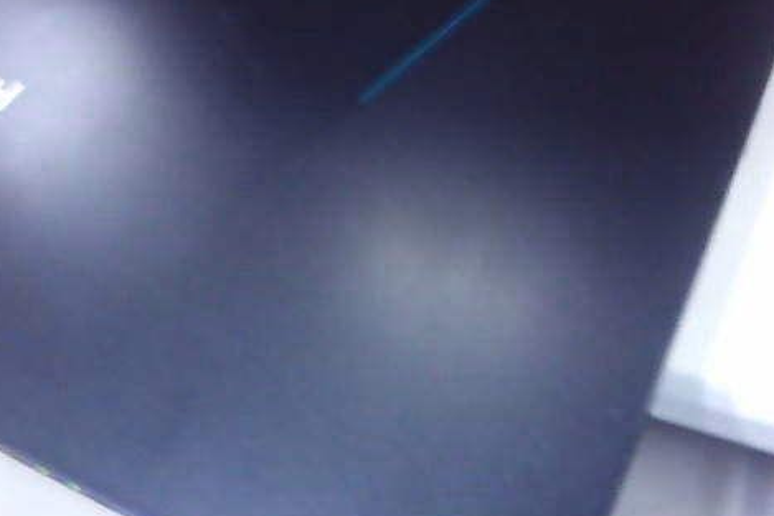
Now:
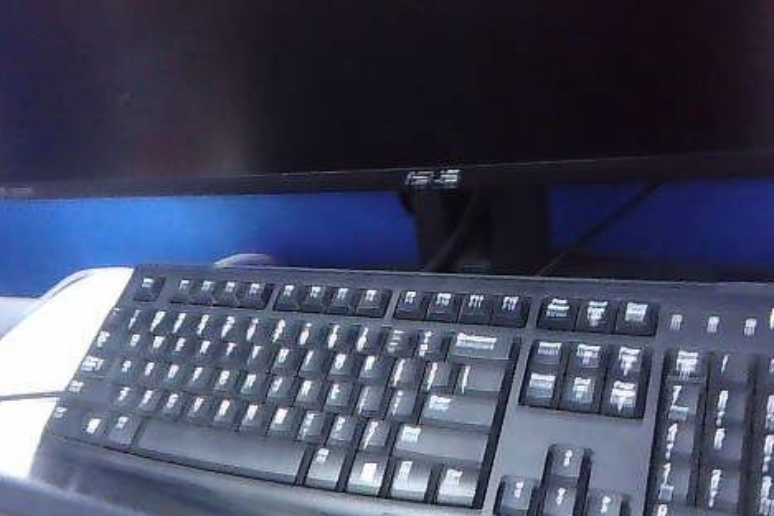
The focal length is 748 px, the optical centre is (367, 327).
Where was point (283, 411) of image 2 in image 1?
out of view
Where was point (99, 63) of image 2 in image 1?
out of view
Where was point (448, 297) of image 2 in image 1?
out of view
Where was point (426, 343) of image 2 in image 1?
out of view
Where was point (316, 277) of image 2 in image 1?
out of view
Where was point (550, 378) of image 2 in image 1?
out of view
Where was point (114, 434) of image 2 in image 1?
out of view
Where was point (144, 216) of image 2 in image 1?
out of view
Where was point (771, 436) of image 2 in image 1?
out of view
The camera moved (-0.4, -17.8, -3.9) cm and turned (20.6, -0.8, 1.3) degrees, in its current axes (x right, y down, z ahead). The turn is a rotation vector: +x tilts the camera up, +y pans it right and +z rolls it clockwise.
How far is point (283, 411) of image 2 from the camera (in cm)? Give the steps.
In image 1: out of view, so can't triangulate
Estimated depth ≈ 41.9 cm
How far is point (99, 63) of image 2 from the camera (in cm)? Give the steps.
In image 1: out of view, so can't triangulate
Estimated depth ≈ 40.1 cm
